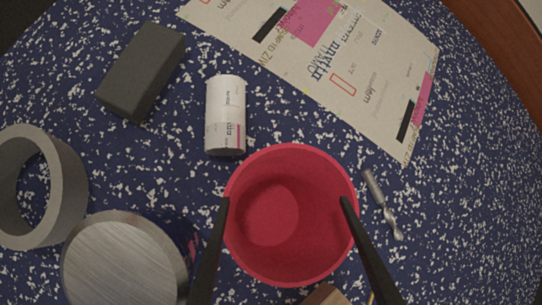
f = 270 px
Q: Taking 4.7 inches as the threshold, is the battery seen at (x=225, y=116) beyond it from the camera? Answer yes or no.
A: yes
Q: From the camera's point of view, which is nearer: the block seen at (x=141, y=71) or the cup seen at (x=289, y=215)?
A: block
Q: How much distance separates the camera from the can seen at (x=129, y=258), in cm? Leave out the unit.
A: 8.1
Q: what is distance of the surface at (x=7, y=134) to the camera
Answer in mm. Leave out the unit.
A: 144
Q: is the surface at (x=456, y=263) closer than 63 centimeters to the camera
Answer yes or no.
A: yes
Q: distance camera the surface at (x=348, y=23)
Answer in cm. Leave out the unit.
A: 29.8
